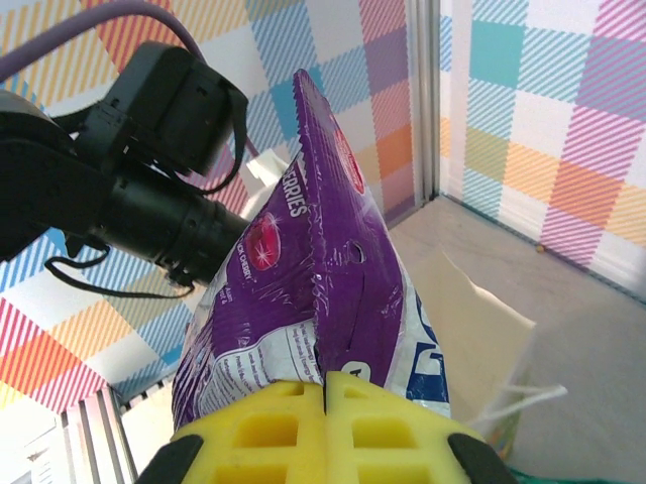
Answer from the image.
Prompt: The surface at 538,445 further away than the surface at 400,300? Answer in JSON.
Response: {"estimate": true}

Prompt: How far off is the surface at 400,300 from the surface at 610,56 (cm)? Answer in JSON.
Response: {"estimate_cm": 54.0}

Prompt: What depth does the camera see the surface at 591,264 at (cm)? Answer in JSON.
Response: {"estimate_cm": 63.5}

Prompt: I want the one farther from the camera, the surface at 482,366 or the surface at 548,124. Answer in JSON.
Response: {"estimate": "surface at 548,124"}

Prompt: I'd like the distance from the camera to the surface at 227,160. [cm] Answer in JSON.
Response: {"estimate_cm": 57.8}

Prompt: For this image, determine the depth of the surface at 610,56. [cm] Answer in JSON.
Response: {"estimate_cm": 46.6}

